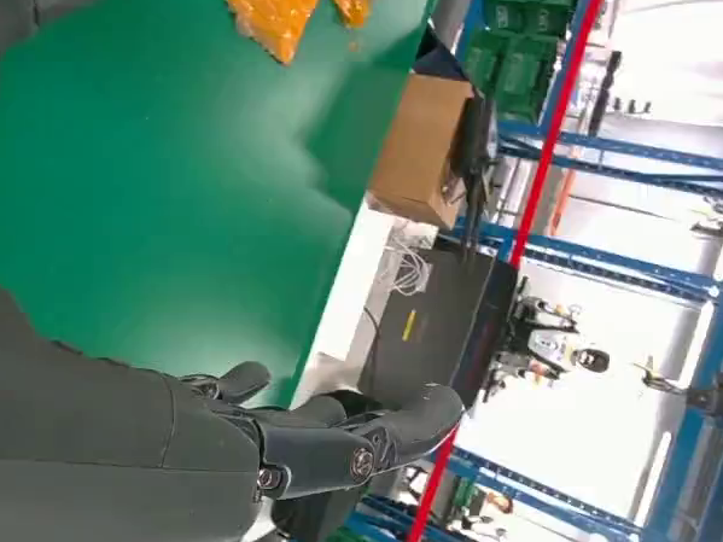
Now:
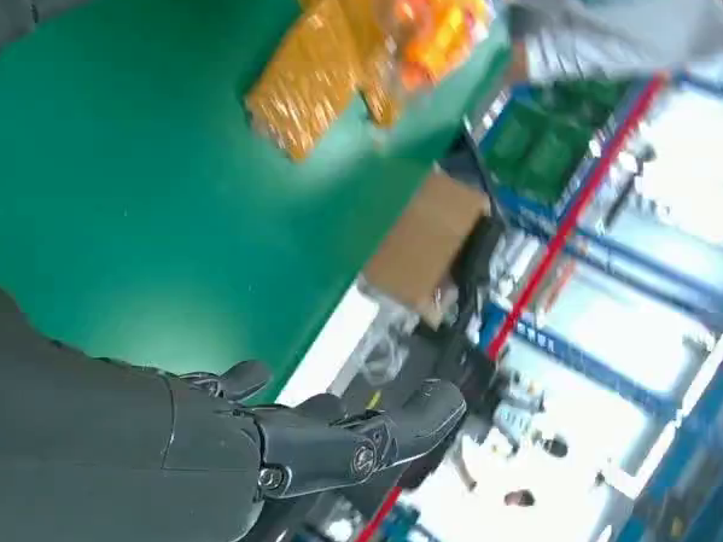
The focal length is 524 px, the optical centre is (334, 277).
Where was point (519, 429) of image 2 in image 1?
[555, 354]
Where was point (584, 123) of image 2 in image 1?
[544, 33]
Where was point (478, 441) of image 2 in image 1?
[519, 374]
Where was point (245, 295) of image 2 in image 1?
[267, 211]
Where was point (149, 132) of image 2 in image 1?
[147, 34]
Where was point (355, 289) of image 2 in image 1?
[365, 208]
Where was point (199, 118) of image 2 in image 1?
[188, 20]
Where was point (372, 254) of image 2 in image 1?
[373, 168]
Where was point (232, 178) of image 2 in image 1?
[230, 84]
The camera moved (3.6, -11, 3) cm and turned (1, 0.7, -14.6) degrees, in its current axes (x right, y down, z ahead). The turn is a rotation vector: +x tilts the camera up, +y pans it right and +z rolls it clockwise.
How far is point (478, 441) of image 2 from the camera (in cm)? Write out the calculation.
Same point in image 1: (519, 374)
Lens distortion: small
Without the rotation = (519, 374) rotated by (-1, -0.7, 14.6) degrees = (481, 426)
Disparity in y = 426 - 441 = -15 px
Pixels from centre = 426 - 277 = 149 px
Depth = (focal length × move down - pixels from centre × move ahead) / disparity = (524 × (-11) - 149 × 3) / (-15) = (-5764 - 447) / (-15) = -6211 / (-15) = 414.1 cm
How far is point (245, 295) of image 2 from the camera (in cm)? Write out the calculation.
Same point in image 1: (267, 211)
Lens distortion: small
Without the rotation = (267, 211) rotated by (-1, -0.7, 14.6) degrees = (278, 205)
Disparity in y = 205 - 295 = -90 px
Pixels from centre = 205 - 277 = -72 px
Depth = (focal length × move down - pixels from centre × move ahead) / disparity = (524 × (-11) - (-72) × 3) / (-90) = (-5764 - (-216)) / (-90) = -5548 / (-90) = 61.6 cm
